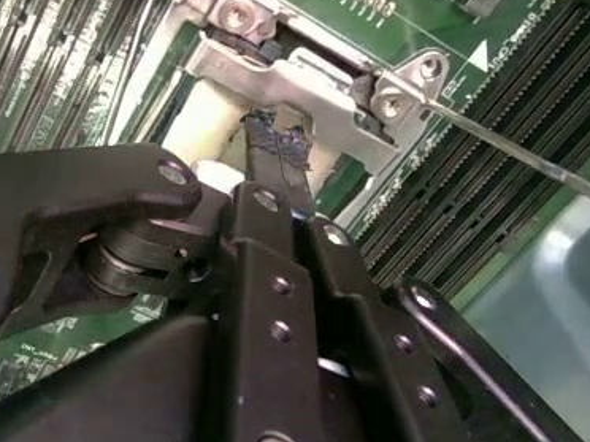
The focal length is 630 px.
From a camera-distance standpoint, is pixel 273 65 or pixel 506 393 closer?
pixel 506 393

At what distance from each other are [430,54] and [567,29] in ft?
0.107

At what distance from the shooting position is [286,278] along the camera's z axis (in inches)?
3.80

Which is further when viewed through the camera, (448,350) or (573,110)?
(573,110)

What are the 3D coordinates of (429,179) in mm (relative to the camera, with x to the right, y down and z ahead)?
(37, -12, 182)

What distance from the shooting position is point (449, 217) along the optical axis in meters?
0.191

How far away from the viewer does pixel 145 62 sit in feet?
0.509

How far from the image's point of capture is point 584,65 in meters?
0.170

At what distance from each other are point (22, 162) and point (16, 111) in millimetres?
77

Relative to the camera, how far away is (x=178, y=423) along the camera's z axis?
0.070 metres

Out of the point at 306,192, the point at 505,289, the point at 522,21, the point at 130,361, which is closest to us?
the point at 130,361

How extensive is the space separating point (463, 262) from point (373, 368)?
0.116m

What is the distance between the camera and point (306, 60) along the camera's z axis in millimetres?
148

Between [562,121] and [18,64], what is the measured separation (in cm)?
14.3

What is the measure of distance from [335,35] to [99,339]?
0.405ft

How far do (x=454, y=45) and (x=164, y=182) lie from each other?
9.3 cm

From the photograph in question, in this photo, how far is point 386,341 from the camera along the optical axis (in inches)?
3.77

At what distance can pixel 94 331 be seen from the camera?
8.01 inches

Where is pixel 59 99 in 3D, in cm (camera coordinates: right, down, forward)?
(-6.1, -3.2, 15.6)

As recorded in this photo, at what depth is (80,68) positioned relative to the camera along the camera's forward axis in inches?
6.04

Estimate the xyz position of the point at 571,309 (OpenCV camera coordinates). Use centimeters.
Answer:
(7.5, 2.4, 18.3)

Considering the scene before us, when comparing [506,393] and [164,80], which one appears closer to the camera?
[506,393]

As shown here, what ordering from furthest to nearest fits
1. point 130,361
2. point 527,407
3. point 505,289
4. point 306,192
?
point 505,289
point 306,192
point 527,407
point 130,361
